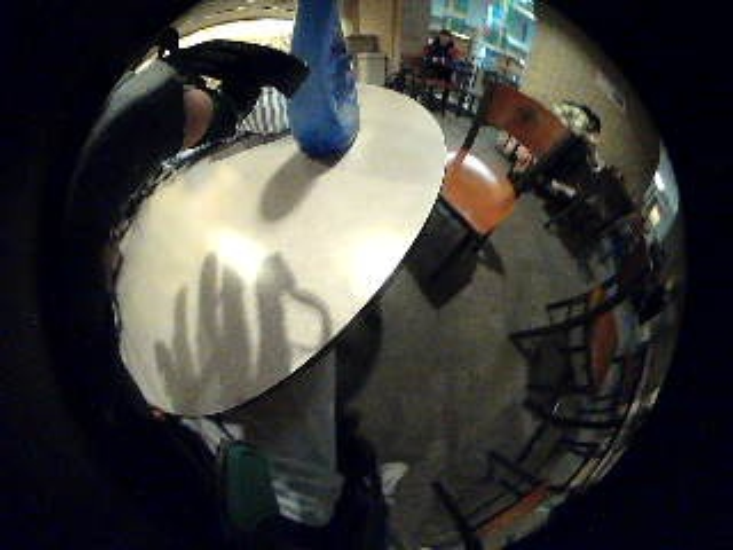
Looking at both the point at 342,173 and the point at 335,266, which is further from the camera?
the point at 342,173

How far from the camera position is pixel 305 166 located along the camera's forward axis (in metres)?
0.138

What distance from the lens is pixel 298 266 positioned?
0.094m

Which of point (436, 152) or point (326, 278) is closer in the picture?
point (326, 278)

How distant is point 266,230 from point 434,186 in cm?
12.3

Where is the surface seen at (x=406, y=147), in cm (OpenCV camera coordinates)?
(3.3, -11.1, 14.2)

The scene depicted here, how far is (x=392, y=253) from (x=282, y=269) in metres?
0.064

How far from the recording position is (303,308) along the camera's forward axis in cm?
8.4

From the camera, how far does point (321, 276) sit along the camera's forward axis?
9.1cm

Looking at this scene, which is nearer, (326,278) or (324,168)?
(326,278)

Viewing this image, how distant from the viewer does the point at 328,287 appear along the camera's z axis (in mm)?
88

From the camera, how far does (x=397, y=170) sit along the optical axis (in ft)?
0.414

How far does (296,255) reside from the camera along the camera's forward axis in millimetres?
97

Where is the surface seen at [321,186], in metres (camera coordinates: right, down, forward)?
(-0.039, -0.060, 0.123)

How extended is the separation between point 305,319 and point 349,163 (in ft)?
0.415

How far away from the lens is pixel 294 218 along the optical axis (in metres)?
0.110

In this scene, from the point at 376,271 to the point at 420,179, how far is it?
82 millimetres

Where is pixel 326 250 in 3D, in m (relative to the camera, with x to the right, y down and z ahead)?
(-0.026, -0.008, 0.097)

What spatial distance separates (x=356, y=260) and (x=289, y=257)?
4.0 centimetres

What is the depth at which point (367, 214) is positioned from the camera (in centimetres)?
10.7
